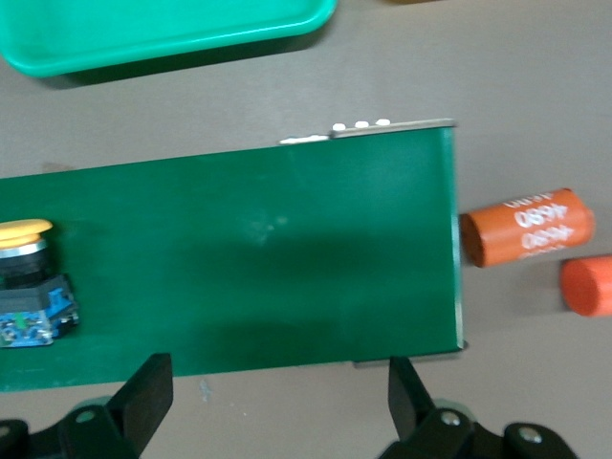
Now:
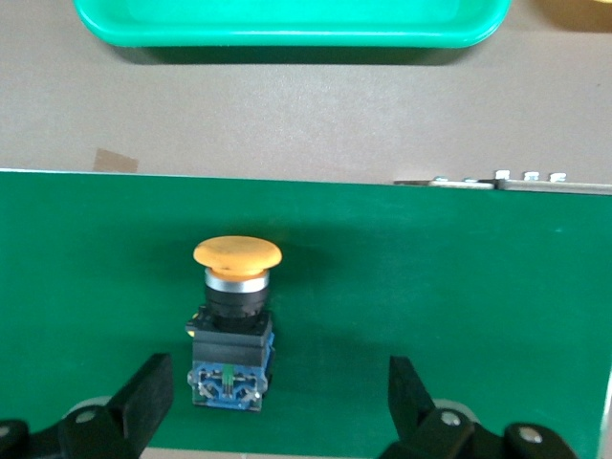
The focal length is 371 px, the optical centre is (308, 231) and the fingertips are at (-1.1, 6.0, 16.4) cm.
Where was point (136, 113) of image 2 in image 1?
[68, 129]
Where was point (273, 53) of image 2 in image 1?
[166, 62]
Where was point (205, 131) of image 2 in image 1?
[124, 134]
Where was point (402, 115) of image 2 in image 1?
[277, 95]
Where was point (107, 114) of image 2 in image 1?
[45, 133]
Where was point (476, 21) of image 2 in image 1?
[315, 10]
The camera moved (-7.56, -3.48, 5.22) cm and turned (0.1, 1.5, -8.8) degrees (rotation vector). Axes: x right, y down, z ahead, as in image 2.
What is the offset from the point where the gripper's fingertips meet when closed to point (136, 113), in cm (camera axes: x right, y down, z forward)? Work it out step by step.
In image 1: (68, 129)
Lens distortion: small
With the camera's turn undone = (68, 129) rotated by (-0.1, -1.5, 8.8) degrees = (73, 91)
Parallax in x = 73 - 136 = -63 px
Pixels from centre = 73 - 308 = -235 px
Depth = (focal length · move right - pixels from centre · move ahead) / parallax = (371 · (-7.56) - (-235) · 5.22) / (-63) = (-2804.76 - (-1226.7)) / (-63) = -1578.06 / (-63) = 25.0 cm
Right of the camera ≈ -11.7 cm
Down from the camera ≈ -8.0 cm
From the fingertips = (right, down, depth) - fingertips = (-11.7, -8.0, 25.0) - (-1.1, 6.0, 16.4) = (-10.6, -14.0, 8.6) cm
Between the fingers? no
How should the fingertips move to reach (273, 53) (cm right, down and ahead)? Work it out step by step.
In image 1: (166, 62)
Lens distortion: small
With the camera's turn undone = (166, 62) rotated by (-0.1, -1.5, 8.8) degrees = (183, 41)
Parallax in x = 183 - 273 = -90 px
Pixels from centre = 183 - 308 = -125 px
Depth = (focal length · move right - pixels from centre · move ahead) / parallax = (371 · (-7.56) - (-125) · 5.22) / (-90) = (-2804.76 - (-652.5)) / (-90) = -2152.26 / (-90) = 23.9 cm
Right of the camera = (x - centre x) · depth / focal length = (273 - 308) · 23.9 / 371 = -2.3 cm
Down from the camera = (y - centre y) · depth / focal length = (53 - 231) · 23.9 / 371 = -11.5 cm
From the fingertips = (right, down, depth) - fingertips = (-2.3, -11.5, 23.9) - (-1.1, 6.0, 16.4) = (-1.2, -17.5, 7.5) cm
Between the fingers? no
